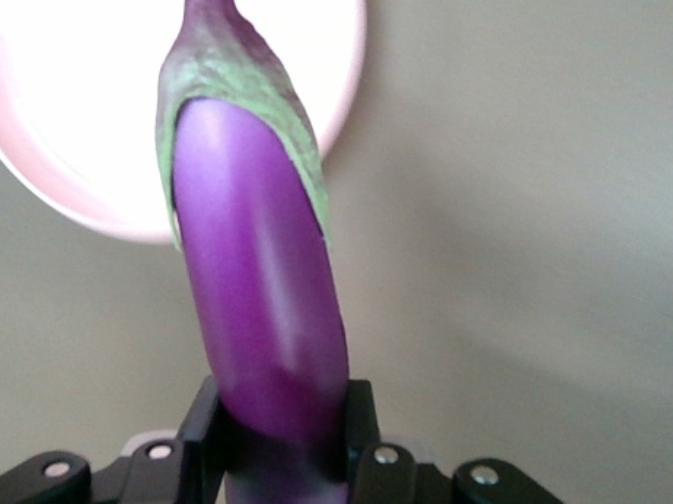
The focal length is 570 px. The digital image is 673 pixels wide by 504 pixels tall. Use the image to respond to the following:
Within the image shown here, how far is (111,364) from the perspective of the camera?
0.311 m

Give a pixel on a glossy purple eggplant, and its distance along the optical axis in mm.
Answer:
(258, 313), 126 mm

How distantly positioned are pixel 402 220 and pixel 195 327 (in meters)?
0.122

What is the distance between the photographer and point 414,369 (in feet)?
0.937

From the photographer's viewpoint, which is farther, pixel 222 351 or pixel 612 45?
pixel 612 45

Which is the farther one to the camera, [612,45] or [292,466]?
[612,45]

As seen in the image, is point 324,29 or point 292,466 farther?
point 324,29

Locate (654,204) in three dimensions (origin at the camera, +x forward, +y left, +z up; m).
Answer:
(0.256, -0.143, 0.021)

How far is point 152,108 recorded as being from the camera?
0.904 ft

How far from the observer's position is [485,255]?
271mm

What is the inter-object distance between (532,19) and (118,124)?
20.5 centimetres

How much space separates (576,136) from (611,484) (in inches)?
6.62

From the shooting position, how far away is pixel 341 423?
14.4 cm

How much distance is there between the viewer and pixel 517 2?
0.816 ft

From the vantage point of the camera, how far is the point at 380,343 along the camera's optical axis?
0.938 feet

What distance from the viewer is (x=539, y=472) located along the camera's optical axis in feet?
0.934

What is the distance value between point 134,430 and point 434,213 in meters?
0.203

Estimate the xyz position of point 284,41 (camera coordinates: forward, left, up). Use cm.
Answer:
(25.8, 2.4, 9.9)
